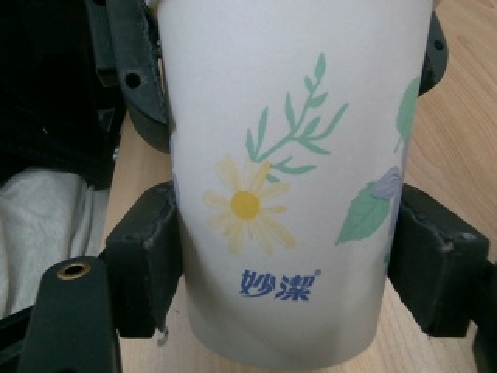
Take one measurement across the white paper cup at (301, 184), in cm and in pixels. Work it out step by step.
True span ≈ 5.2 cm
Opposite edges: (176, 184), (401, 184)
Apparent span = 401 - 176 = 225 px
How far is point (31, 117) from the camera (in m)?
0.323
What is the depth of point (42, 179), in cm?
29.5
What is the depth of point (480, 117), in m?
0.260
